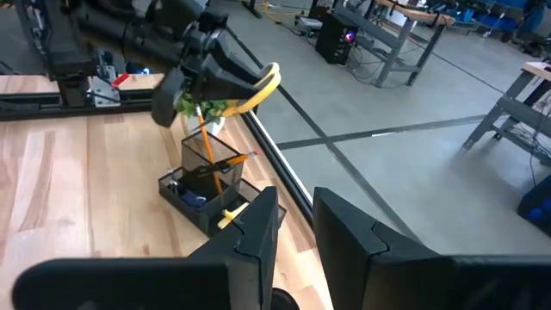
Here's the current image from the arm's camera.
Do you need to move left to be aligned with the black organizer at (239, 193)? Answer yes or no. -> Yes
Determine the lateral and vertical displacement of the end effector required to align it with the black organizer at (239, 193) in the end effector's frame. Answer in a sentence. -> To line the gripper up with the black organizer at (239, 193) in its own frame, it should move 3.0in left and 8.1in down.
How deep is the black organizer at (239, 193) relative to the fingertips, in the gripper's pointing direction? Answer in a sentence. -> The forward offset of the black organizer at (239, 193) from the gripper's fingertips along the approach axis is 15.0in.
